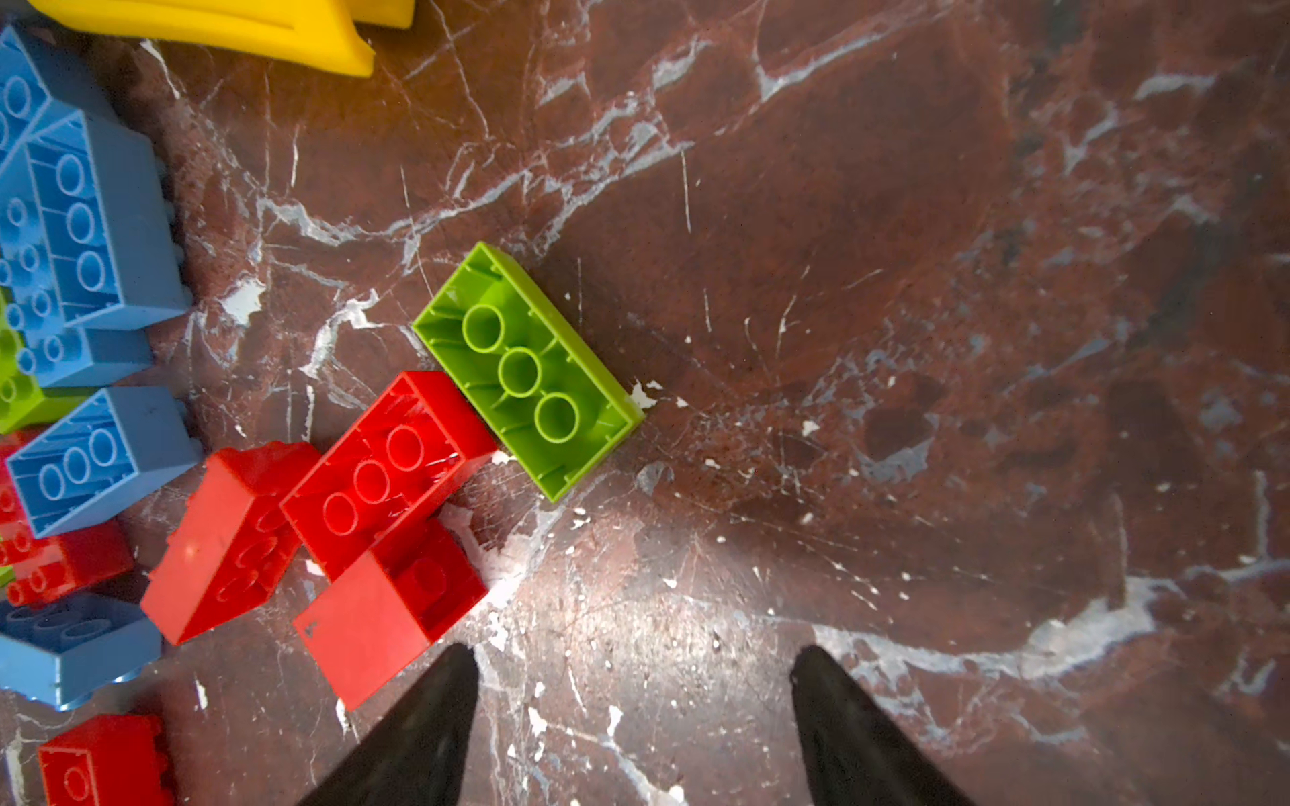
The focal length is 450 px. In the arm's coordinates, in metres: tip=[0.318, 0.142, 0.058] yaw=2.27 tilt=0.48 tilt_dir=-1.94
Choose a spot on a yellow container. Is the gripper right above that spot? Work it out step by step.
Yellow container: at (302, 31)
Where the gripper would land: (670, 568)
Offset right in the picture ≈ -0.095 m
Offset up in the picture ≈ 0.142 m
Picture right, in the arm's axes = (cos(yaw), sin(yaw)) = (cos(2.27), sin(2.27)) = (-0.644, 0.765)
Picture up, in the arm's axes = (-sin(yaw), cos(yaw)) = (-0.765, -0.644)
Move = offset right · picture right + offset up · picture up = -0.095 · (-0.644, 0.765) + 0.142 · (-0.765, -0.644) = (-0.047, -0.164) m
New position = tip + move = (0.318, 0.142) + (-0.047, -0.164) = (0.271, -0.022) m
Length of the move = √((-0.047)² + (-0.164)²) = 0.171 m
Lined up (within 0.02 m)? 0.171 ≥ 0.02, so no
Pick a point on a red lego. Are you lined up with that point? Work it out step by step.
Red lego: at (230, 549)
Where the gripper would land: (670, 568)
Offset right in the picture ≈ -0.139 m
Offset up in the picture ≈ 0.003 m
Picture right, in the arm's axes = (cos(yaw), sin(yaw)) = (cos(2.27), sin(2.27)) = (-0.644, 0.765)
Picture up, in the arm's axes = (-sin(yaw), cos(yaw)) = (-0.765, -0.644)
Move = offset right · picture right + offset up · picture up = -0.139 · (-0.644, 0.765) + 0.003 · (-0.765, -0.644) = (0.087, -0.108) m
New position = tip + move = (0.318, 0.142) + (0.087, -0.108) = (0.405, 0.034) m
Length of the move = √(0.087² + (-0.108)²) = 0.139 m
Lined up (within 0.02 m)? 0.139 ≥ 0.02, so no
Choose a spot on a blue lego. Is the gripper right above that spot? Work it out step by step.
Blue lego: at (105, 457)
Where the gripper would land: (670, 568)
Offset right in the picture ≈ -0.210 m
Offset up in the picture ≈ 0.027 m
Picture right, in the arm's axes = (cos(yaw), sin(yaw)) = (cos(2.27), sin(2.27)) = (-0.644, 0.765)
Picture up, in the arm's axes = (-sin(yaw), cos(yaw)) = (-0.765, -0.644)
Move = offset right · picture right + offset up · picture up = -0.210 · (-0.644, 0.765) + 0.027 · (-0.765, -0.644) = (0.115, -0.178) m
New position = tip + move = (0.318, 0.142) + (0.115, -0.178) = (0.433, -0.036) m
Length of the move = √(0.115² + (-0.178)²) = 0.212 m
Lined up (within 0.02 m)? 0.212 ≥ 0.02, so no
